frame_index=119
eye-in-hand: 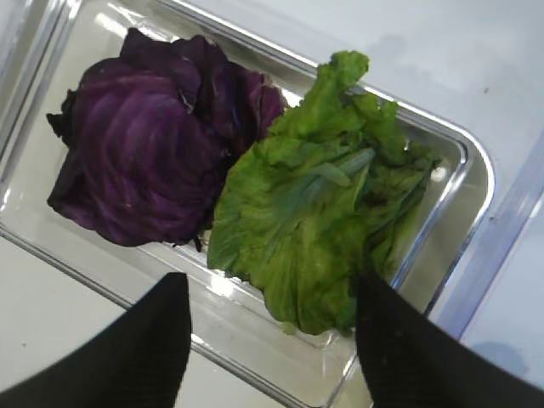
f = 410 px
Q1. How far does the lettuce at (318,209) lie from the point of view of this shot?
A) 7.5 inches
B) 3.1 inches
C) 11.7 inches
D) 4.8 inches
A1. A) 7.5 inches

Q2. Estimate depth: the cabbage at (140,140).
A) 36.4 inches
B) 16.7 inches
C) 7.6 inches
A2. C) 7.6 inches

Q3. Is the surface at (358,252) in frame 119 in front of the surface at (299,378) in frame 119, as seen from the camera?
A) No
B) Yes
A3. B) Yes

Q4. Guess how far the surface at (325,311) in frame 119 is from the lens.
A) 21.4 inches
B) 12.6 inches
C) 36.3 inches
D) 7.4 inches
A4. D) 7.4 inches

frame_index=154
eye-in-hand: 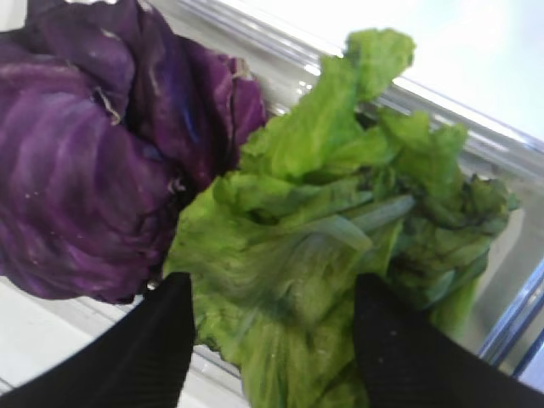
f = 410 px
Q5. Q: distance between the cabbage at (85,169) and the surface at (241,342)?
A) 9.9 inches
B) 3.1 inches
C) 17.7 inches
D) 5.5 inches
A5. B) 3.1 inches

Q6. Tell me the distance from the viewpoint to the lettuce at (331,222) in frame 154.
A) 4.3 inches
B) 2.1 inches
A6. A) 4.3 inches

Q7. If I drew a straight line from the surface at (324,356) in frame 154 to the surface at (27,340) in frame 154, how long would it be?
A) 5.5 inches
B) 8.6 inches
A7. A) 5.5 inches

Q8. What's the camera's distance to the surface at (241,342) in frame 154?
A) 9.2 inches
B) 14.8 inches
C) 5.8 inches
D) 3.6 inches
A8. C) 5.8 inches

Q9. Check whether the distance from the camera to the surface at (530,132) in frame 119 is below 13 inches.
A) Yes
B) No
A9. A) Yes

